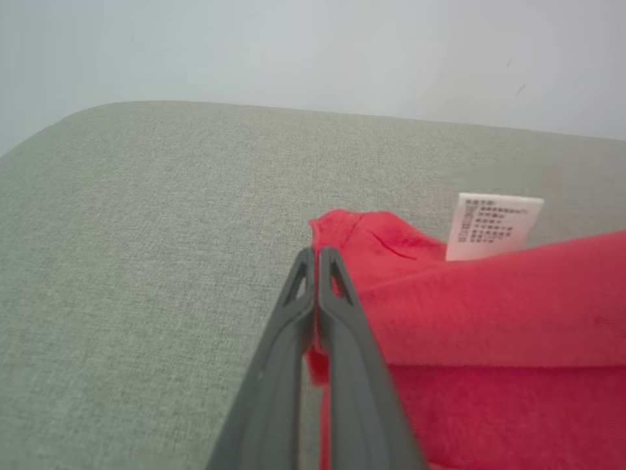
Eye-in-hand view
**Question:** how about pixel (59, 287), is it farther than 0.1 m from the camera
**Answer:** yes

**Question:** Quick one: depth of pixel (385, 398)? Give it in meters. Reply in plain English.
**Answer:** Estimated at 0.060 m.

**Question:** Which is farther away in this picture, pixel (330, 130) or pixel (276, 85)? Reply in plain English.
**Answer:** That's pixel (276, 85).

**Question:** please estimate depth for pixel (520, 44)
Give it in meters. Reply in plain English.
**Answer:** 0.450 m or so.

